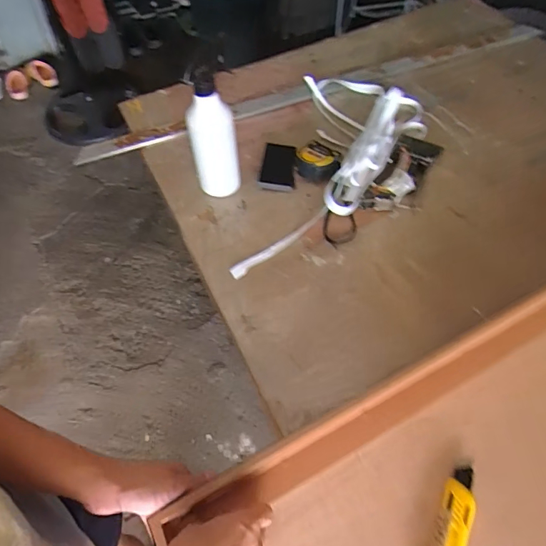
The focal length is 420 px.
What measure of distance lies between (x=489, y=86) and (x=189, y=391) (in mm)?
1131

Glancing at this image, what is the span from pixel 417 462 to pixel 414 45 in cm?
91.8

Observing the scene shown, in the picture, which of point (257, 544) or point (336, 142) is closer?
point (257, 544)

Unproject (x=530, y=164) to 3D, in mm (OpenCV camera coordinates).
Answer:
(455, -192, 745)

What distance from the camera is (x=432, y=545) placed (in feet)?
1.401

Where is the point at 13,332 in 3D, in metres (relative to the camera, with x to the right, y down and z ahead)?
(-0.881, 0.202, 1.432)

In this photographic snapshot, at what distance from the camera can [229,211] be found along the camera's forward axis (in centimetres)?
70.3

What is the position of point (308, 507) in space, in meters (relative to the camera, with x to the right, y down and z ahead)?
(0.039, 0.257, 0.462)

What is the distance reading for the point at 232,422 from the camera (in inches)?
49.39

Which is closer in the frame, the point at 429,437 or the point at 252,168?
the point at 429,437

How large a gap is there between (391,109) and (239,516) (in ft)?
2.343

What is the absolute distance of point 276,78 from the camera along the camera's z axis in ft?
2.934

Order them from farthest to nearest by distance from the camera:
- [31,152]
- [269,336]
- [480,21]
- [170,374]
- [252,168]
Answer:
[31,152] > [170,374] > [480,21] > [252,168] > [269,336]

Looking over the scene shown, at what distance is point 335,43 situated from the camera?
93.0 cm

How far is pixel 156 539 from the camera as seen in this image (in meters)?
0.411

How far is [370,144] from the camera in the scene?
0.729 metres

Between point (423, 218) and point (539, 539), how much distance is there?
0.436 m

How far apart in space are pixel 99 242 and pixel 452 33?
51.86 inches

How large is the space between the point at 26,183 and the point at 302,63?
1.428m

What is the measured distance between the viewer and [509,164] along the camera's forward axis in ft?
2.459

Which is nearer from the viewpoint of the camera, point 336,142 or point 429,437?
point 429,437

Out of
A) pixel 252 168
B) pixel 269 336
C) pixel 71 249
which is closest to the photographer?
pixel 269 336

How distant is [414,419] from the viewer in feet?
1.641
